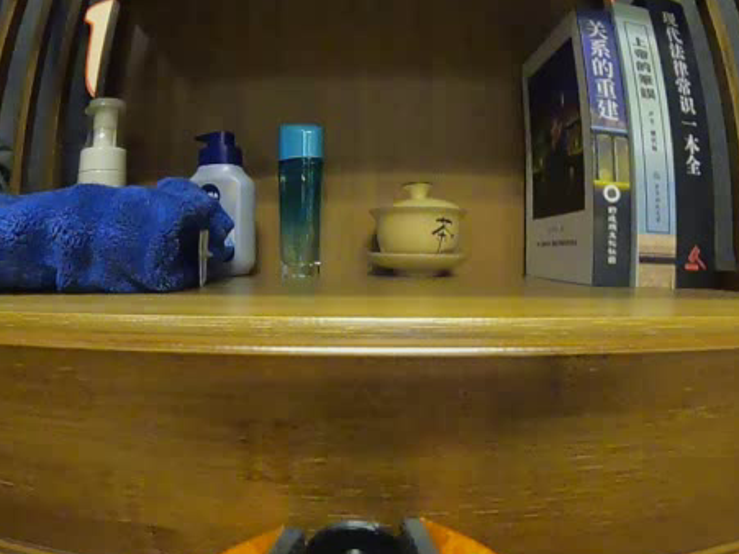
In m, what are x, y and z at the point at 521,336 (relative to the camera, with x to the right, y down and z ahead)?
(0.048, 0.021, 0.165)

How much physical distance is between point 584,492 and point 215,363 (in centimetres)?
13.0

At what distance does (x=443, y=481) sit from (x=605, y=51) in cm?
38.0

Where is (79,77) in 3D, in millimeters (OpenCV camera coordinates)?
(-288, -238, 451)

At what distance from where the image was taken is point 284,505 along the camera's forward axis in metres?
0.154

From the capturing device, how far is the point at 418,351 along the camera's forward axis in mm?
161

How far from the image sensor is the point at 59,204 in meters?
0.238

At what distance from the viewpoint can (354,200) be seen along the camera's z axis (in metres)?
0.539

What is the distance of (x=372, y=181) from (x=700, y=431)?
1.424 feet

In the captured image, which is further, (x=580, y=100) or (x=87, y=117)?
(x=87, y=117)

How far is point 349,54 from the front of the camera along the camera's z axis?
0.530m

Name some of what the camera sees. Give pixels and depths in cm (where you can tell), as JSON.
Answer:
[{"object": "drawer", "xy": [356, 448], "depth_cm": 15.8}, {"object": "countertop", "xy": [439, 312]}, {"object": "pale pump bottle", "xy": [102, 145], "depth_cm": 44.8}, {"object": "folded blue towel", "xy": [61, 238], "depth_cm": 23.4}, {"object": "tall teal bottle", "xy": [300, 199], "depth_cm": 46.0}, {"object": "dark blue cap", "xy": [222, 149], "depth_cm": 45.8}]

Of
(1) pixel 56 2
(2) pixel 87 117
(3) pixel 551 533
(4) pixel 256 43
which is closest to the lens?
(3) pixel 551 533

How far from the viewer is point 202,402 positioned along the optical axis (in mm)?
158

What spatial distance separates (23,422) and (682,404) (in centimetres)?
23.3

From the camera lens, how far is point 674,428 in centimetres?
15.7

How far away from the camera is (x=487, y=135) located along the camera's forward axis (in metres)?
0.540

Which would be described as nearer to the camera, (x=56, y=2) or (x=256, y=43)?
(x=56, y=2)
